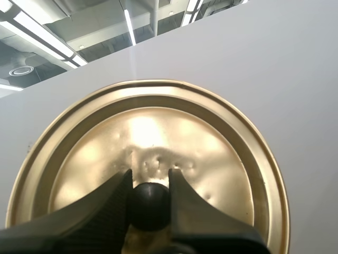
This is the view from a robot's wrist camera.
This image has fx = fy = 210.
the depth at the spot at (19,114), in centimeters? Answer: 31.7
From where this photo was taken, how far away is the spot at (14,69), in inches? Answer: 61.4
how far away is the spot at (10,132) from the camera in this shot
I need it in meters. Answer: 0.307
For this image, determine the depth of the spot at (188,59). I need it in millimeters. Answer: 371
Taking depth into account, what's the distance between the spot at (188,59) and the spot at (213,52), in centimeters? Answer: 4.8
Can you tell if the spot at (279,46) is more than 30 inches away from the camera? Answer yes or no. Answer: No.
